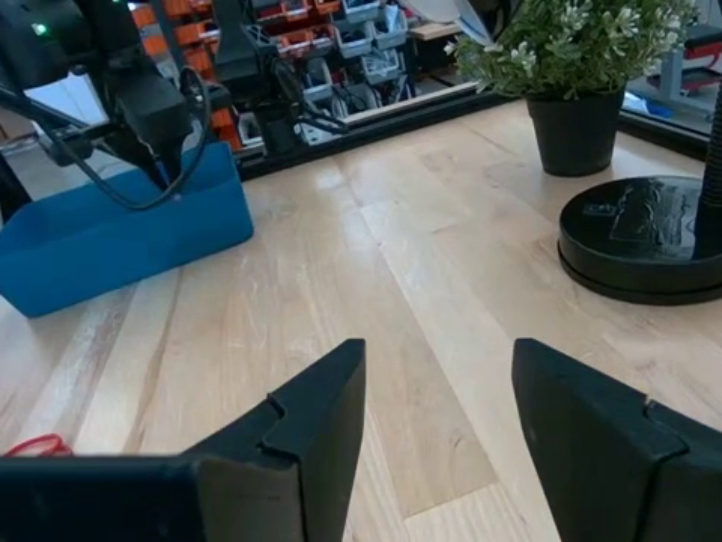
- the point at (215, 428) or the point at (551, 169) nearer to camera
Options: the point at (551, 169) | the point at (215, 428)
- the point at (215, 428)
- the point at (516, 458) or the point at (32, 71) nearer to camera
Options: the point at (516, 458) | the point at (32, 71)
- the point at (516, 458)
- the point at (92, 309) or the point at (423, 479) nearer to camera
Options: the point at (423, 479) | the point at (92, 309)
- the point at (423, 479)
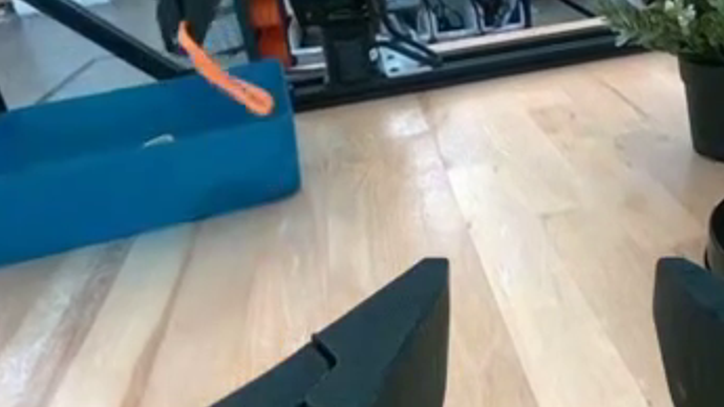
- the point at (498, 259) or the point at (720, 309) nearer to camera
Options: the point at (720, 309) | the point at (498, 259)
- the point at (720, 309)
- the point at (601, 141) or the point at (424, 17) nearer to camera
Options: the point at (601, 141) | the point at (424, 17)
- the point at (601, 141)
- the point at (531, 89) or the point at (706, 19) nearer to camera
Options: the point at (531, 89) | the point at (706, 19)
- the point at (706, 19)
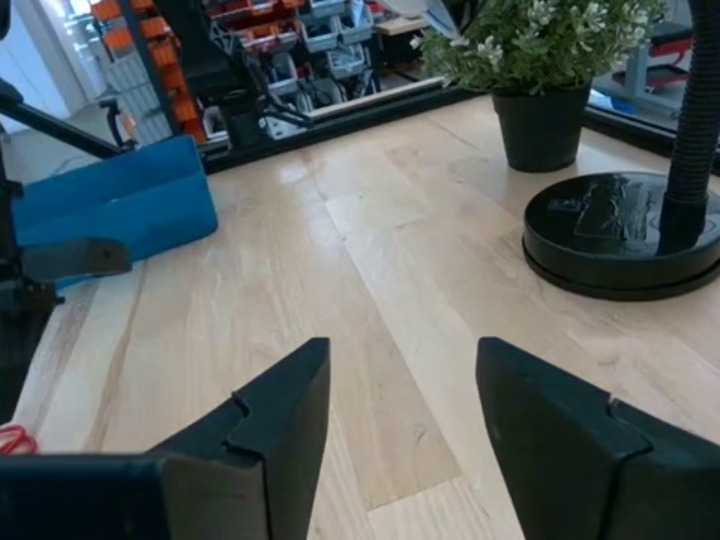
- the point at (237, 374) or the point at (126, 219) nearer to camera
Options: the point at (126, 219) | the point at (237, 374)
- the point at (237, 374)
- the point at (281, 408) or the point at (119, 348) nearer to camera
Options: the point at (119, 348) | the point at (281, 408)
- the point at (281, 408)
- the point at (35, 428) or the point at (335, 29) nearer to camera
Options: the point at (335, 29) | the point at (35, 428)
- the point at (35, 428)
